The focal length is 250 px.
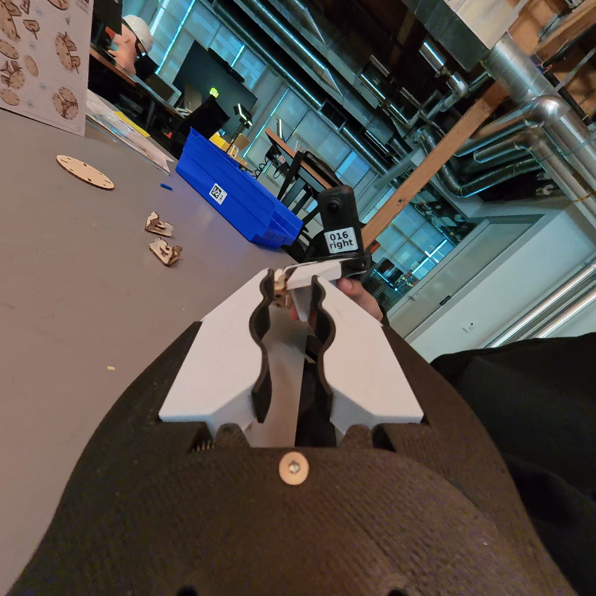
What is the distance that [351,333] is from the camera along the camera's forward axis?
90 mm

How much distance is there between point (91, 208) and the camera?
0.814 feet

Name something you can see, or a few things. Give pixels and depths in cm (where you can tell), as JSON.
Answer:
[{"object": "blue bin", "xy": [232, 196], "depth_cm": 56.1}, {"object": "grey bench", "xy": [64, 290], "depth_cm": 16.0}, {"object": "small wooden assembly", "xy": [280, 290]}]

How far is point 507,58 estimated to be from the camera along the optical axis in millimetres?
1967

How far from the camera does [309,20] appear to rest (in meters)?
3.721

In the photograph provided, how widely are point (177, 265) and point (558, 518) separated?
1.181 feet

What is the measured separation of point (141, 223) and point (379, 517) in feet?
1.123

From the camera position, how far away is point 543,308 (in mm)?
2455

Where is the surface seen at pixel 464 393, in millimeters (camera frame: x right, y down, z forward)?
(173, 99, 259)

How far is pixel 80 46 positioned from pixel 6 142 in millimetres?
211

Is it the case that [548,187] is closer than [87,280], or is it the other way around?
[87,280]

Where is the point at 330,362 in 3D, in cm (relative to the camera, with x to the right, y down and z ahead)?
(1.0, 2.0, 7.9)

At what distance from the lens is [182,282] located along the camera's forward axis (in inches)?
10.22

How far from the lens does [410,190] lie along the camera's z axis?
2.726m

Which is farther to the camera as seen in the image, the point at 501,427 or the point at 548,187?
the point at 548,187

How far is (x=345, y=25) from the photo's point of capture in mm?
3763

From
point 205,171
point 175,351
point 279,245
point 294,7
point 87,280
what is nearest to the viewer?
point 175,351

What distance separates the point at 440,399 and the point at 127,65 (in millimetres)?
3245
